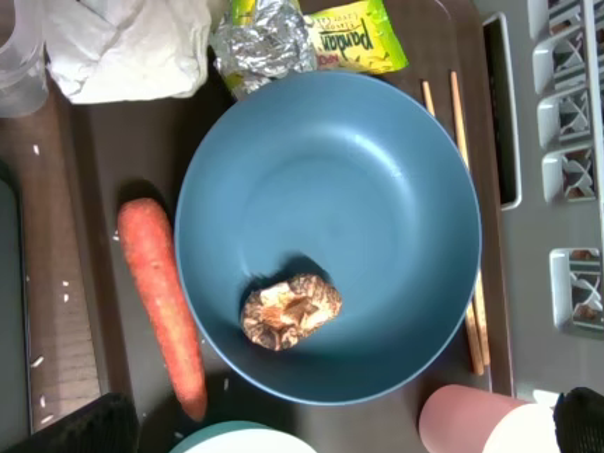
Operator check: the pink cup left or right of TCP?
Answer:
I'd say right.
Report the depth value at the chopstick at (477, 359). Report lengths in centimeters.
Answer:
I'd estimate 37.4 cm.
From the wrist camera, does the chopstick at (477, 359) show up left or right of the gripper?
Answer:
I'm going with right.
Would the hand remain short of the pink cup following a 7.9 cm forward move along its axis?
Answer:
Yes
